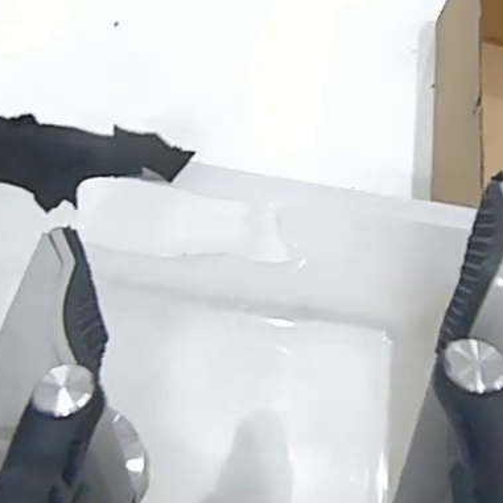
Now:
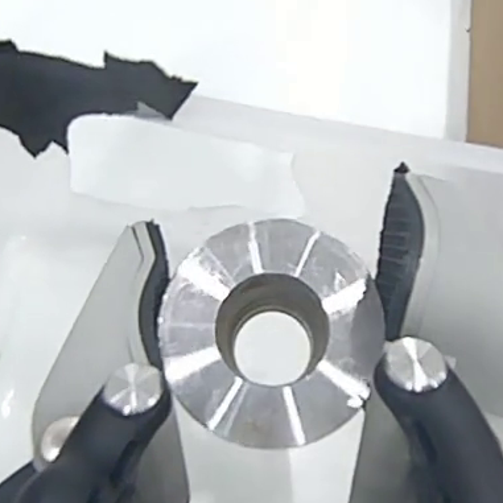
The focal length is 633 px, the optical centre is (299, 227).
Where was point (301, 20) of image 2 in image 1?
[281, 77]
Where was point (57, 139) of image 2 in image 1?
[68, 197]
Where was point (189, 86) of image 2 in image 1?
[188, 154]
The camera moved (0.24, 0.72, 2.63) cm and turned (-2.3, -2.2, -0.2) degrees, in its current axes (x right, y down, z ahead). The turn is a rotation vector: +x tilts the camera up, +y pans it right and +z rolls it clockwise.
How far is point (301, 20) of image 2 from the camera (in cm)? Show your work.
Same point in image 1: (281, 77)
Lens distortion: small
With the camera's turn undone = (281, 77) rotated by (2.3, 2.2, 0.2) degrees = (306, 50)
Shift in y = 50 − 20 = 30 px
Pixels from centre = 50 − 227 = -177 px
Depth = (focal length × move down − pixels from centre × move ahead) ÷ shift = (633 × 0.72 − (-177) × 2.63) ÷ 30 = (455.76 − (-465.51)) ÷ 30 = 921.27 ÷ 30 = 30.7 cm
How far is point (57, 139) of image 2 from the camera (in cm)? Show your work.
Same point in image 1: (68, 197)
Lens distortion: small
With the camera's turn undone = (68, 197) rotated by (2.3, 2.2, 0.2) degrees = (95, 171)
Shift in x = 95 − 57 = 38 px
Pixels from centre = 95 − 299 = -204 px
Depth = (focal length × move right − pixels from centre × move ahead) ÷ shift = (633 × 0.24 − (-204) × 2.63) ÷ 38 = (151.92 − (-536.52)) ÷ 38 = 688.44 ÷ 38 = 18.1 cm
